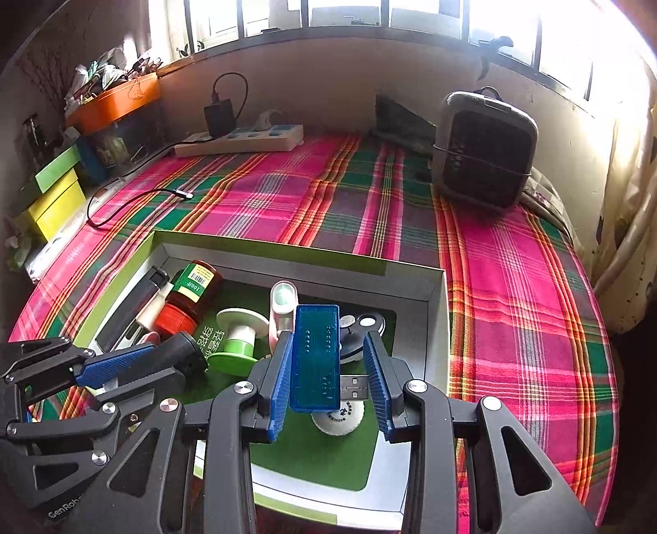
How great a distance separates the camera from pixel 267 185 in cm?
28.5

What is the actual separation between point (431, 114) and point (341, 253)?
364 mm

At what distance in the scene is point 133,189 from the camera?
1.115 ft

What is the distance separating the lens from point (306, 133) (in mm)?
423

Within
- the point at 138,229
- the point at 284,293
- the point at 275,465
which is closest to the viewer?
the point at 275,465

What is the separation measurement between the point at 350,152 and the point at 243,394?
1.217 ft

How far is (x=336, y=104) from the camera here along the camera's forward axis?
38.3 cm

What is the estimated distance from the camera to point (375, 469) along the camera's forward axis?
105 millimetres

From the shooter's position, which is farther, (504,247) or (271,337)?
(504,247)

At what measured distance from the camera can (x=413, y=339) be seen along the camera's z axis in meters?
0.155

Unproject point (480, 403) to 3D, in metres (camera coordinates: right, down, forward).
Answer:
(0.051, 0.042, 0.065)

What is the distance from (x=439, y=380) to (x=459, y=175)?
8.84 inches

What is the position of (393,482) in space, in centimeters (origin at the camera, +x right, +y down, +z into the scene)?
(3.6, 11.1, 9.9)

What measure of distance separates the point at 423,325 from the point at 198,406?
5.59 inches

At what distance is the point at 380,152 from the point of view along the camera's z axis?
0.360 metres

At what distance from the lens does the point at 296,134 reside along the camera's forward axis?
0.373m

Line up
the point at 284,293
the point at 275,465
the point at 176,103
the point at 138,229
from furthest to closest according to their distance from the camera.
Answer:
1. the point at 176,103
2. the point at 138,229
3. the point at 284,293
4. the point at 275,465

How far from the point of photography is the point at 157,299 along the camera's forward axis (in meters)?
0.156

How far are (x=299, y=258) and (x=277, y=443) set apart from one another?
0.118 metres

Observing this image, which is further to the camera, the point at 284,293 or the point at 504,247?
the point at 504,247

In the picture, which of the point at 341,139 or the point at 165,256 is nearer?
the point at 165,256

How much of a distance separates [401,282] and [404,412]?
0.102 metres

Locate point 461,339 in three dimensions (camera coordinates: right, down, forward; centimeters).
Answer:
(9.4, 4.4, 15.5)
